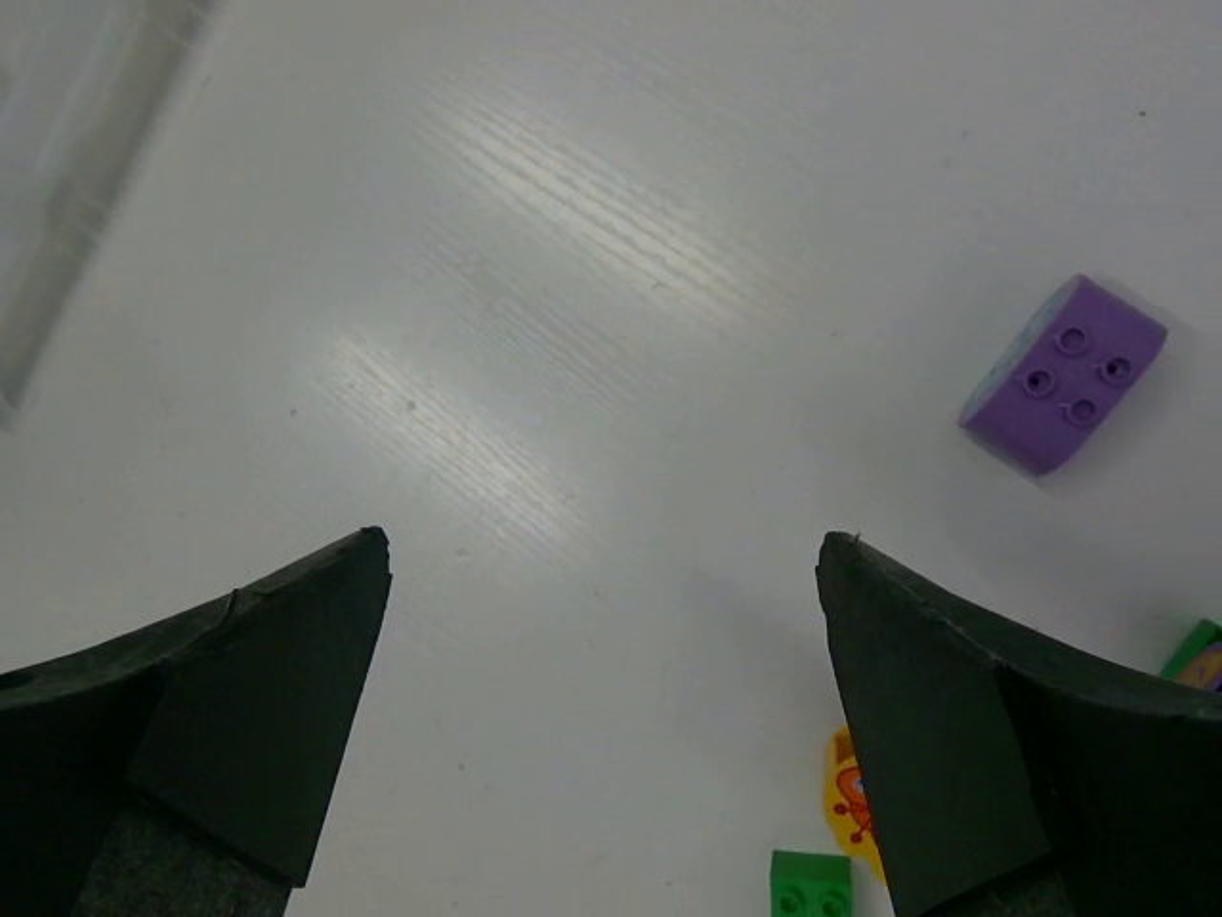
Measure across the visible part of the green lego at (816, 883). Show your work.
Physical span ≈ 3.1 cm
Endpoints: (770, 883), (850, 883)
Apparent span = 850 - 770 = 80 px
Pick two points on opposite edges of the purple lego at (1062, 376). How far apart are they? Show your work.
Physical span ≈ 6.0 cm
Endpoints: (1001, 453), (1123, 301)
Apparent span = √((1123 - 1001)² + (453 - 301)²) = 195 px
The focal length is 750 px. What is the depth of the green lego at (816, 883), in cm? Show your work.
Depth = focal length × physical span / apparent span = 750 × 3.1 / 80 = 29.1 cm
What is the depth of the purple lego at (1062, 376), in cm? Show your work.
Depth = focal length × physical span / apparent span = 750 × 6.0 / 195 = 23.1 cm
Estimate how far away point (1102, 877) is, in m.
0.063
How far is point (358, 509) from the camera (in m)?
0.350
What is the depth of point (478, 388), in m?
0.330
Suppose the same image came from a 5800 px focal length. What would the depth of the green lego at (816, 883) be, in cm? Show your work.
Depth = focal length × physical span / apparent span = 5800 × 3.1 / 80 = 224.8 cm
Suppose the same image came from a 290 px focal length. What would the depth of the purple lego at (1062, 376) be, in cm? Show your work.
Depth = focal length × physical span / apparent span = 290 × 6.0 / 195 = 8.9 cm
